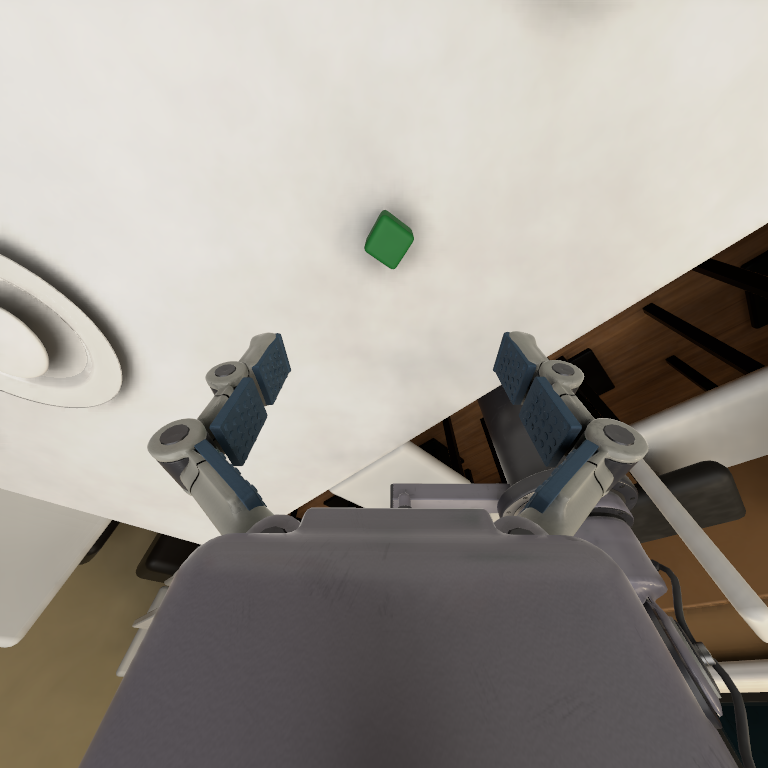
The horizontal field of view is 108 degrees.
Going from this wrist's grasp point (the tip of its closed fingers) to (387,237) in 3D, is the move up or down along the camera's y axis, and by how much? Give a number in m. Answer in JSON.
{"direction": "up", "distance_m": 0.122}

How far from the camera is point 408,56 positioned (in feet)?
0.699

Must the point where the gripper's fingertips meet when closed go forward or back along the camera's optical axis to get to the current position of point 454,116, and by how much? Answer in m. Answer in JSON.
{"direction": "forward", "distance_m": 0.095}

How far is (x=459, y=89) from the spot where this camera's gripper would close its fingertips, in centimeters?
24.6

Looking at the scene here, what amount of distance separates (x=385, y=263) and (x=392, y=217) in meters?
0.041

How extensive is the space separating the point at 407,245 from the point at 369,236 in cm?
3.8

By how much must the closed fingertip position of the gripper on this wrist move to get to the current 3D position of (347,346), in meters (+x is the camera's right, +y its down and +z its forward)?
(-0.055, -0.035, 0.243)

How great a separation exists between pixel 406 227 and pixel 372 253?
4.2cm

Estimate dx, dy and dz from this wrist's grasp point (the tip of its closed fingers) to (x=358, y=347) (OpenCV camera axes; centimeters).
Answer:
(-3.9, -3.4, 24.4)

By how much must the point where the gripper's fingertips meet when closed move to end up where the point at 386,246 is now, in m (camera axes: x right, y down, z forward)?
(-0.001, -0.116, 0.126)

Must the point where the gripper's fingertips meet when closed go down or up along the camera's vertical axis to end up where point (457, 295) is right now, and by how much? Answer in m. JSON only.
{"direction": "up", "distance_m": 0.091}

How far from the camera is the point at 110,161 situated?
256 millimetres

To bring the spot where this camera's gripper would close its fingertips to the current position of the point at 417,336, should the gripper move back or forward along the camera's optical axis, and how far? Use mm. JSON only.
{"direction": "forward", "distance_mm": 232}

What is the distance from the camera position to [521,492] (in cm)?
34.5

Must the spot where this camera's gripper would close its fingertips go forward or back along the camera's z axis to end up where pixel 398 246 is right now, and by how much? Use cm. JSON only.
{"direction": "forward", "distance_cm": 12.6}

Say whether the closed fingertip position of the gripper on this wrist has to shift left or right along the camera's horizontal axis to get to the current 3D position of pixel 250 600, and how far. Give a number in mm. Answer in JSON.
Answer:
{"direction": "left", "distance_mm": 24}

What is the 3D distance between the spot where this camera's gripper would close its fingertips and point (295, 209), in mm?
232

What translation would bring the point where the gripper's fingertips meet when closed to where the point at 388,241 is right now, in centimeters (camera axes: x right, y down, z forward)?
(0.0, -11.9, 12.3)

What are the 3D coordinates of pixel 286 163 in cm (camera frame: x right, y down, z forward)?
(-9.1, -20.5, 25.5)

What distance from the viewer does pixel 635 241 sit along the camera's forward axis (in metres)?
0.294
